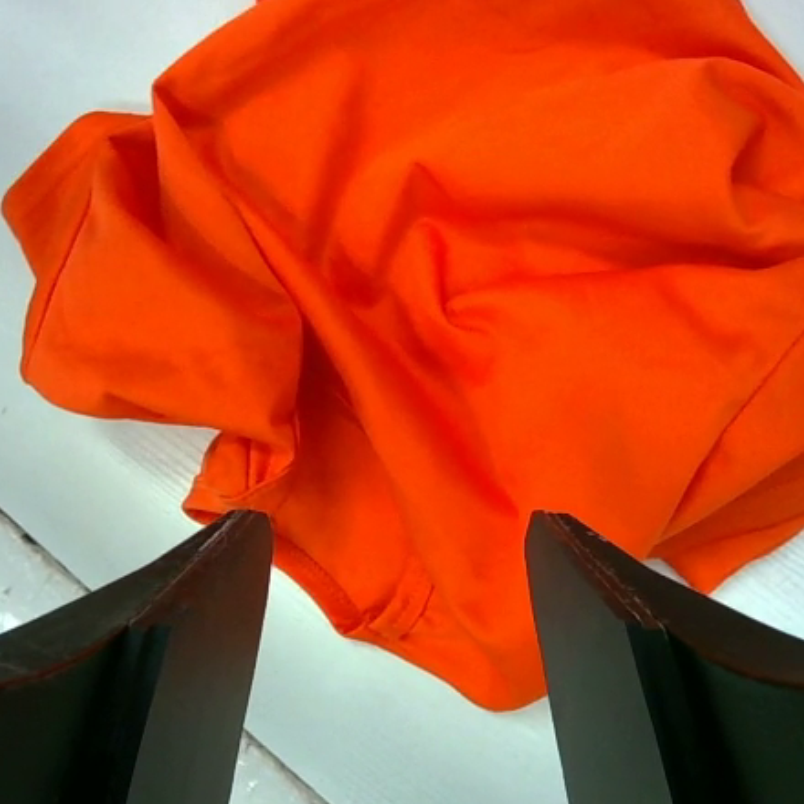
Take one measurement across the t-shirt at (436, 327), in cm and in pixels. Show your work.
Physical size ≈ 29.8 cm
Endpoints: (184, 504), (796, 75)
Size in pixels = sqrt((796 - 184)^2 + (504 - 75)^2) = 747 px
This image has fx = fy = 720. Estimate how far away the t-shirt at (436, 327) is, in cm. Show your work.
Distance = focal length * physical size / size in pixels = 720 * 29.8 / 747 = 28.7 cm
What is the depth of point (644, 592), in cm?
9.4
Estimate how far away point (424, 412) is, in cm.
29.5
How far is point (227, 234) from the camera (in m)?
0.283
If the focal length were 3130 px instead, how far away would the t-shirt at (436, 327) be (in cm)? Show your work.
Distance = focal length * physical size / size in pixels = 3130 * 29.8 / 747 = 124.9 cm
